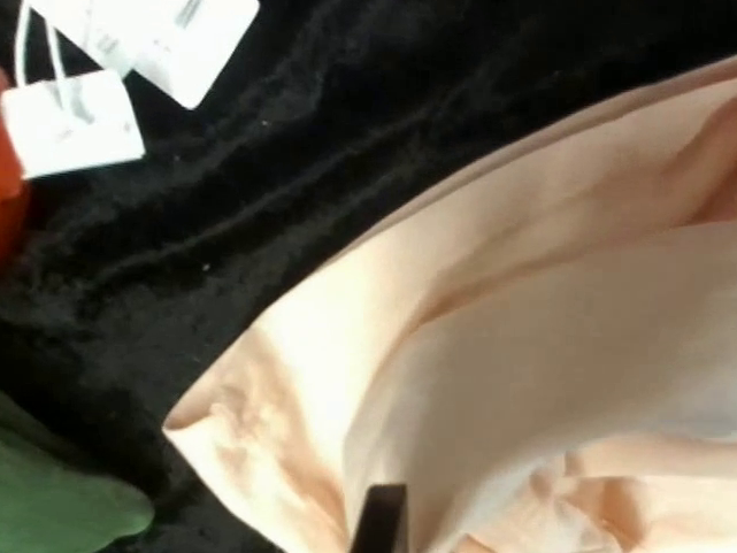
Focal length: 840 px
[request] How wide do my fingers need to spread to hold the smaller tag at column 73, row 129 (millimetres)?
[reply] About 28 mm, judging by the image.
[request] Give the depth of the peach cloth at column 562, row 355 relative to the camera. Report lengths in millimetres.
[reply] I'd estimate 188 mm.
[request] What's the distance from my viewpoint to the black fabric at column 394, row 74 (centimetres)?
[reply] 21 cm.
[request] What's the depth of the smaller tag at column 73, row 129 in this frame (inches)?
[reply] 8 in or so.
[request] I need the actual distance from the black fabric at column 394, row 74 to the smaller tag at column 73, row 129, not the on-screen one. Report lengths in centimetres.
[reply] My estimate is 8 cm.
